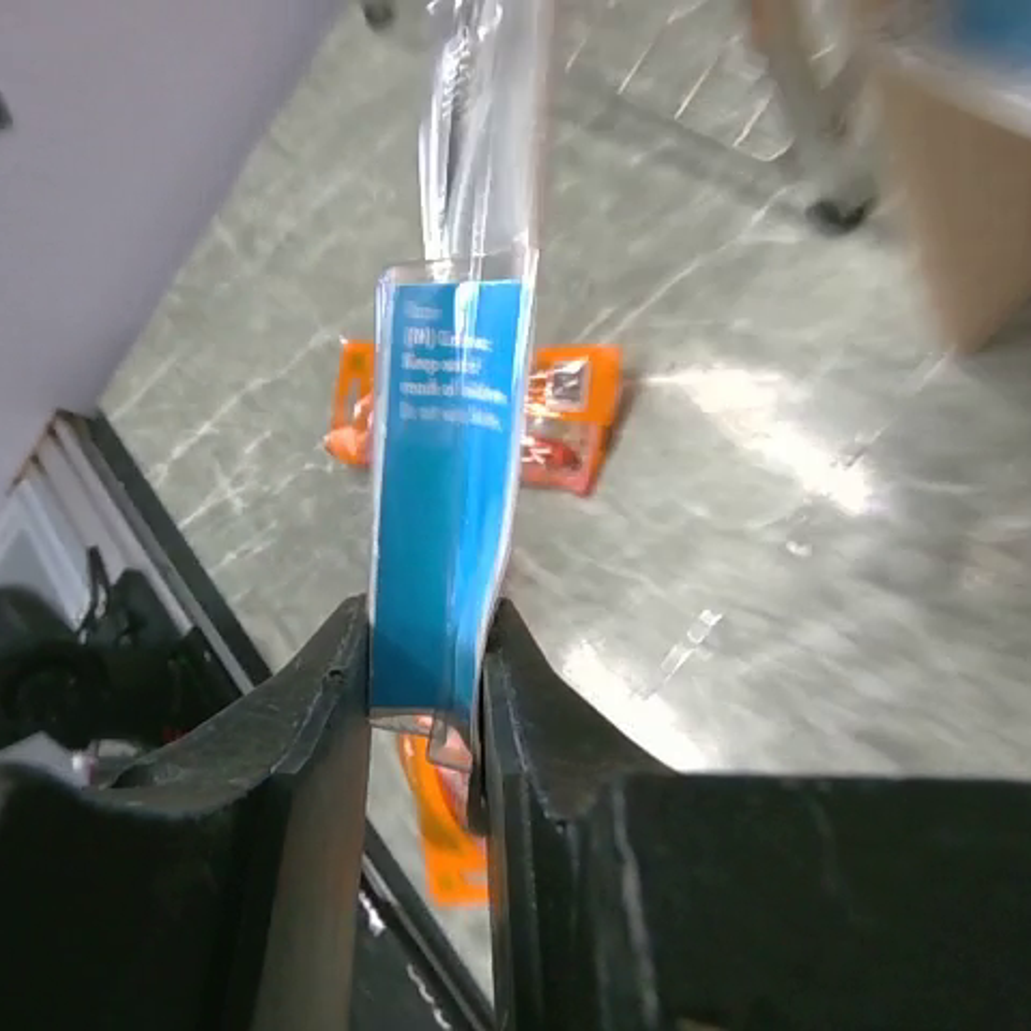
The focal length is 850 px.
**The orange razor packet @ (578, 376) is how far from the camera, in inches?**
16.5in

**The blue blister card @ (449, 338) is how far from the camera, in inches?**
4.6in

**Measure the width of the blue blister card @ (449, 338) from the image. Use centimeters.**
2.0cm

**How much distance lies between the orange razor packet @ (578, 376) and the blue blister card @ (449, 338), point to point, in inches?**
12.2in

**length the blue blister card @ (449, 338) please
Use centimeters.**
6.1cm

